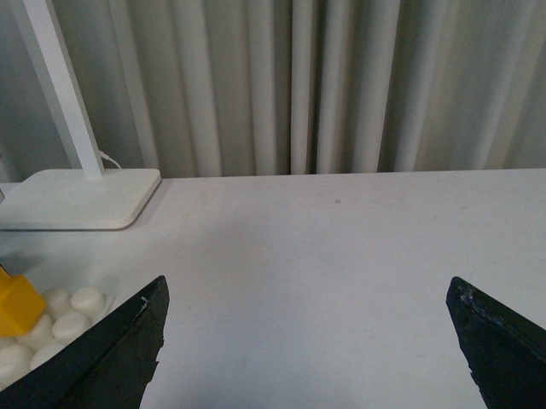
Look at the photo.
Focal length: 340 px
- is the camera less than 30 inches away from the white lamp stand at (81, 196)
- yes
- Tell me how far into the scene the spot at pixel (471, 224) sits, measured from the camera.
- I'd say 17.2 inches.
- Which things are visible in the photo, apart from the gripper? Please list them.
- White table, grey curtain, white stand, orange-yellow object, rounded white objects
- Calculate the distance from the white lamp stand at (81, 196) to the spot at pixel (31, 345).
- About 10.6 inches, straight-line.
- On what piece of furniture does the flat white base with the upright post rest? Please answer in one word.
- Table
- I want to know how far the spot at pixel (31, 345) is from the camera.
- It's 10.5 inches away.
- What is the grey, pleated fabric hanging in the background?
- A curtain
